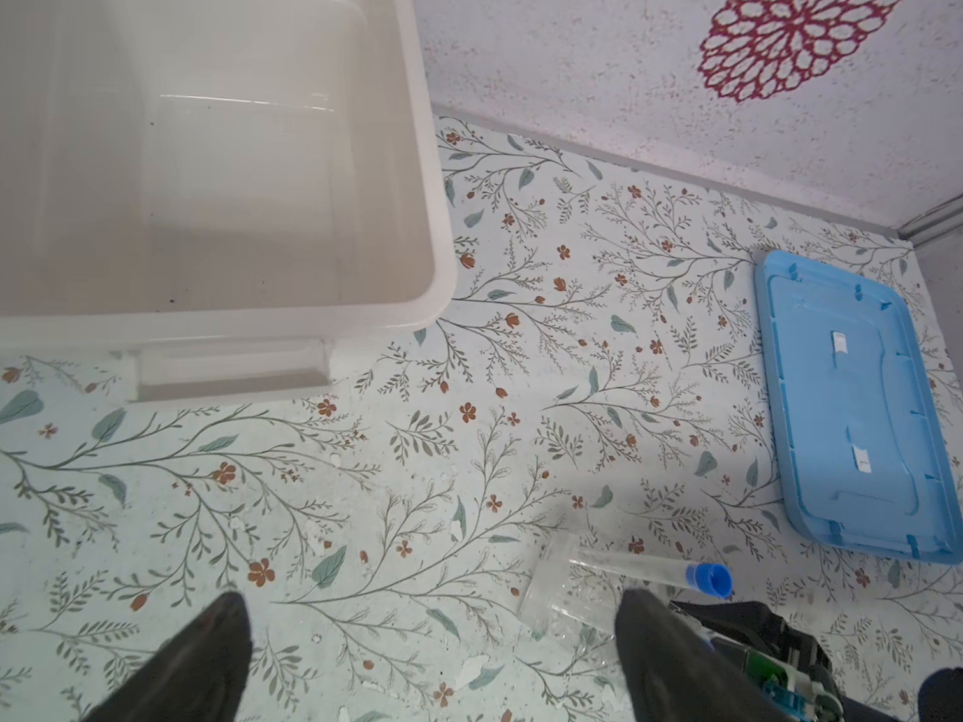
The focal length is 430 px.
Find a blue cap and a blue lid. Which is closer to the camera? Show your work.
Blue cap: pixel (712, 575), depth ≈ 24.2 cm
Blue lid: pixel (868, 484), depth ≈ 49.1 cm
Depths: 24.2 < 49.1
Answer: blue cap
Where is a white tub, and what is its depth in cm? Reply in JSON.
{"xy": [176, 197], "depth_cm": 38.9}
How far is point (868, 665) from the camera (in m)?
0.43
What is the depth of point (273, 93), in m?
0.43
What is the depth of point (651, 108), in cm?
52.4
